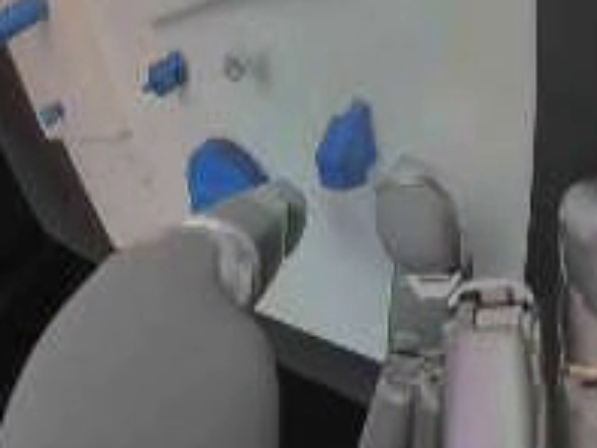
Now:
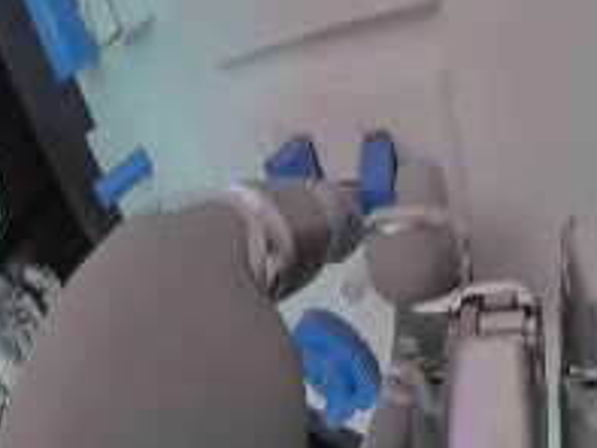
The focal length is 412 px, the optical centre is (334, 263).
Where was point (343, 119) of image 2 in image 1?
out of view
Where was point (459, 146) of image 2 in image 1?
out of view
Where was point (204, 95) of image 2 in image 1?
out of view
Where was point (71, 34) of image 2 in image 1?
out of view
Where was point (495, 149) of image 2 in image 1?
out of view
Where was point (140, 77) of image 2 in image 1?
out of view
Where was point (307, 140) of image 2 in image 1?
out of view
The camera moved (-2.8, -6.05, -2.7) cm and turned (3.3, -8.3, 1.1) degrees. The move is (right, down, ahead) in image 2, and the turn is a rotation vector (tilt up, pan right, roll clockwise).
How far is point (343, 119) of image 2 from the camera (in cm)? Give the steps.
In image 1: out of view, so can't triangulate
Depth: about 14.5 cm
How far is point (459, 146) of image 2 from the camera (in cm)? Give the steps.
In image 1: out of view, so can't triangulate
Depth: about 12.6 cm
